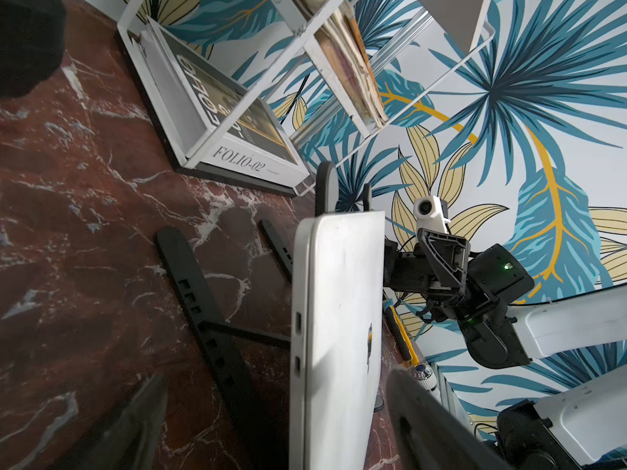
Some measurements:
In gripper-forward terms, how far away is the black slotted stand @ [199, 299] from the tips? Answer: 0.101 m
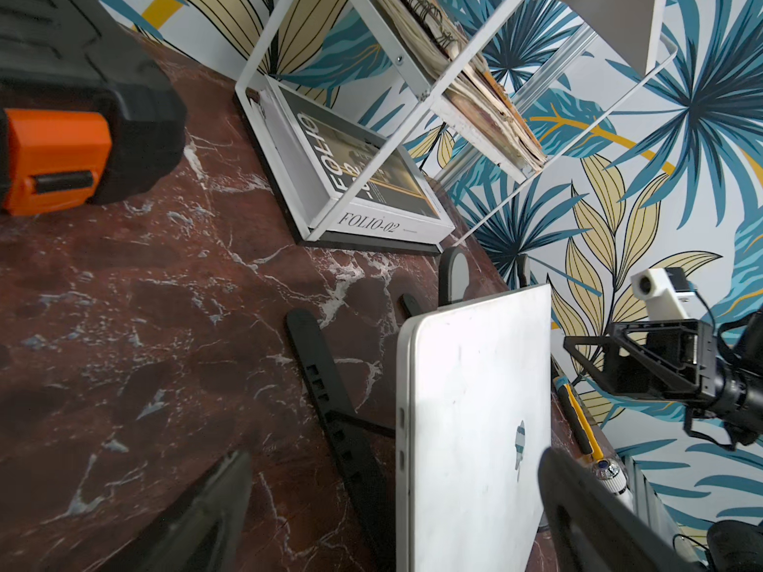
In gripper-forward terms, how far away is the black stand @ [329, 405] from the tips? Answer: 0.109 m
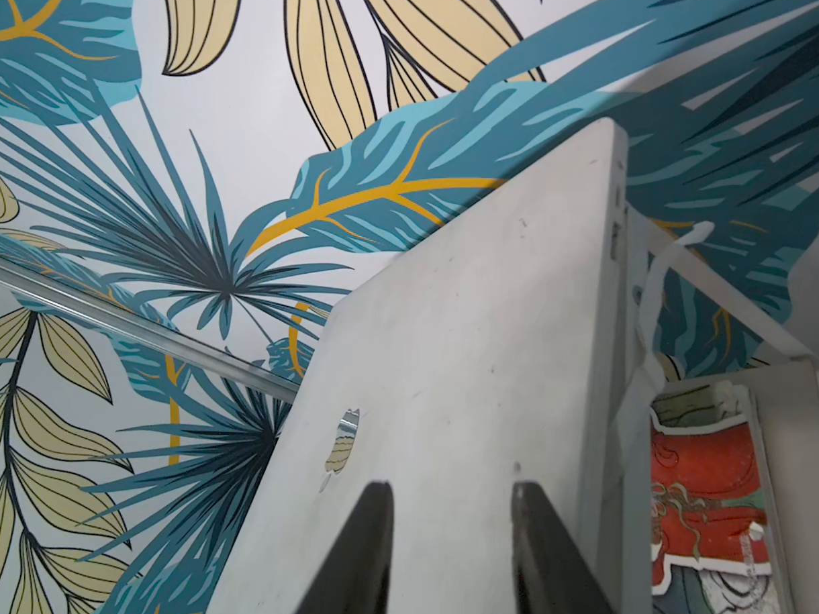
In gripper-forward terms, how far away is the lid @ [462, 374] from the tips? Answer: 0.062 m
